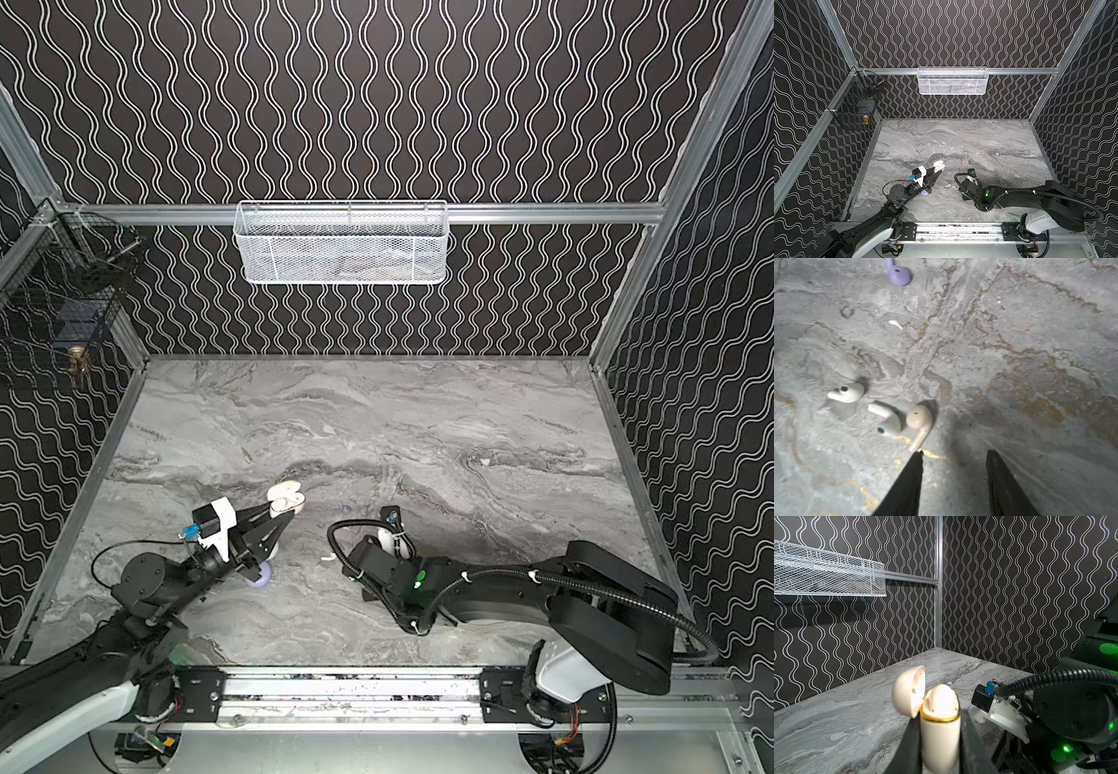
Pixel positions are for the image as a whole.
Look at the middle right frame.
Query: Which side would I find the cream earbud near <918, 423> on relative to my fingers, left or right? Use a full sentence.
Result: To bring the tool in line with the cream earbud near <918, 423>, nudge it left.
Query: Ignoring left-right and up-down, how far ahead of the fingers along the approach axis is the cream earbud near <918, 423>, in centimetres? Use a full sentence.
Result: To be level with the cream earbud near <918, 423>, the gripper must still advance 2.7 centimetres.
